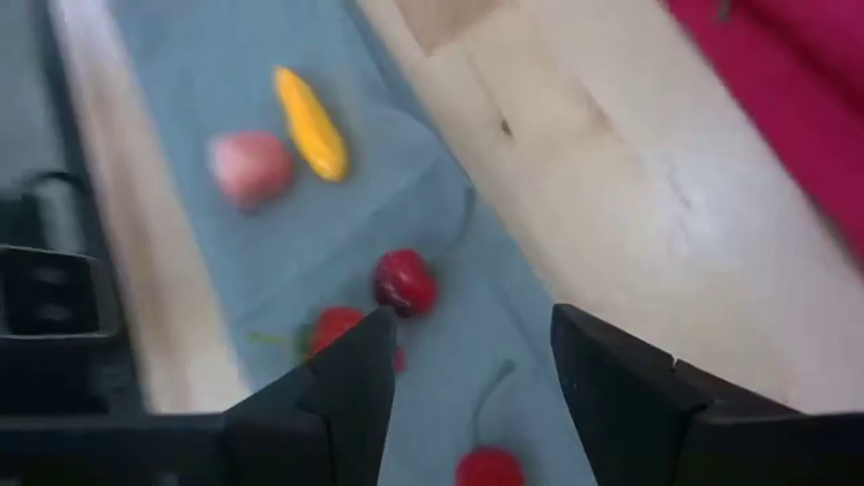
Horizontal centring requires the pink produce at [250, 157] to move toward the right.
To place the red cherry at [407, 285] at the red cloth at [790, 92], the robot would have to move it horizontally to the right in the image.
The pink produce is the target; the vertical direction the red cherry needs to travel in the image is up.
